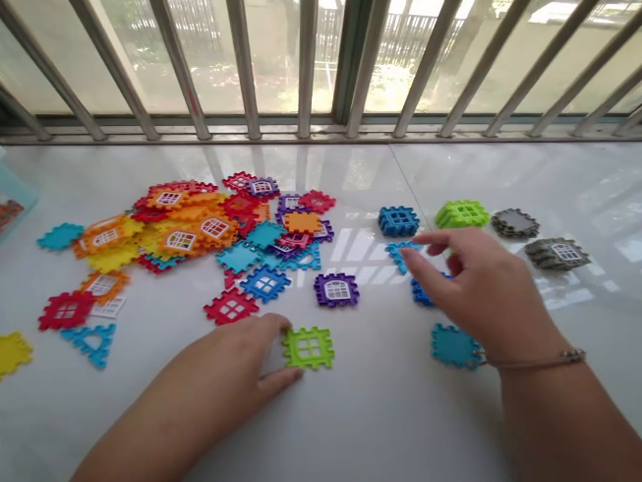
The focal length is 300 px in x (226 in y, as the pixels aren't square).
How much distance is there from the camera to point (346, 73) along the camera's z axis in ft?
1.690

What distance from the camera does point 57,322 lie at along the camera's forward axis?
1.147 feet

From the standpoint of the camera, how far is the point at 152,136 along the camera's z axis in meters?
0.548

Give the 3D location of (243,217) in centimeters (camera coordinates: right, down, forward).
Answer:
(-11.5, -4.7, 44.5)

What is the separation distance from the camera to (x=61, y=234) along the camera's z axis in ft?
1.364

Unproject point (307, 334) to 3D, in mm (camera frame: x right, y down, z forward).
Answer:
(-17, 138, 363)

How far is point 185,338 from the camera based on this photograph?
1.151ft

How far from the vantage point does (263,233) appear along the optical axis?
43.2 centimetres

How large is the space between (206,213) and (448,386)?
384 millimetres

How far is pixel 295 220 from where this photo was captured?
441 millimetres

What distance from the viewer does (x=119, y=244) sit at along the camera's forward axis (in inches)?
15.56

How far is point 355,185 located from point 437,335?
545 mm

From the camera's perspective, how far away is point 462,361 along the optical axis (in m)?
0.361

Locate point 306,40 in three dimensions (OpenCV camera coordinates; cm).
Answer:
(-2.2, -38.6, 40.1)
